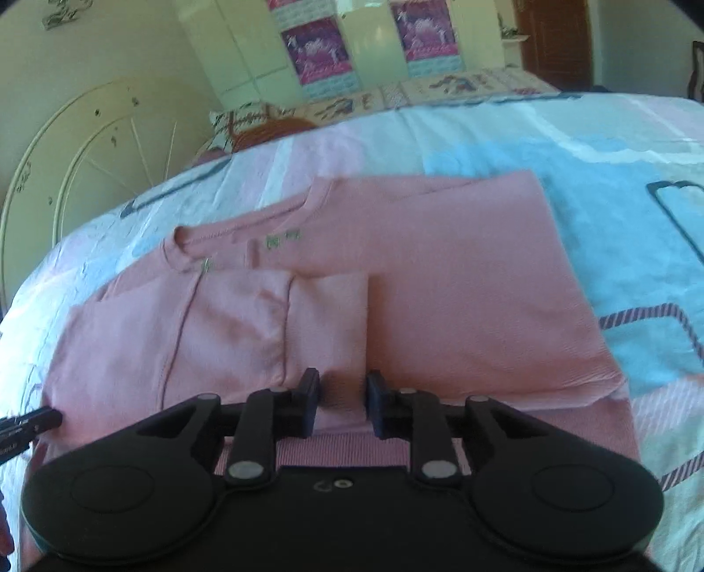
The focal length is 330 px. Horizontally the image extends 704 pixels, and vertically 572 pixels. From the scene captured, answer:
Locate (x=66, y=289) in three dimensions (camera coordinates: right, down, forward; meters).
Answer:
(-0.468, -0.020, 0.400)

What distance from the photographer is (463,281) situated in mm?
191

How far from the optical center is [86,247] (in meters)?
0.474

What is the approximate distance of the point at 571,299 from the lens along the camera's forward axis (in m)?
0.157

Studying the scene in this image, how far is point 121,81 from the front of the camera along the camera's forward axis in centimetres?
100.9

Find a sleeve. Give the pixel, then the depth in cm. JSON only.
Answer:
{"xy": [328, 326], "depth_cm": 19.7}

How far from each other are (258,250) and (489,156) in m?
0.236

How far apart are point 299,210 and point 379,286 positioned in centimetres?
13.3

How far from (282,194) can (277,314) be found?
0.176 metres

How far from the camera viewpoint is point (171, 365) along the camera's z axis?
221mm

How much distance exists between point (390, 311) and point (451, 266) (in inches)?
1.94

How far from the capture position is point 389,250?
0.744ft

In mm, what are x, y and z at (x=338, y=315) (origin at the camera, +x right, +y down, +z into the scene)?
(-5, 8, 201)

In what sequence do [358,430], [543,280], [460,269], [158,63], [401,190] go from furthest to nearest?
[158,63]
[401,190]
[460,269]
[543,280]
[358,430]

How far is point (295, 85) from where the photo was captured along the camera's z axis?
75.43 inches

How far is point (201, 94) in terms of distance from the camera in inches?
67.49

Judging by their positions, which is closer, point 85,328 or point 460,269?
point 460,269

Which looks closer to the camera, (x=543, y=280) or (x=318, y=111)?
(x=543, y=280)
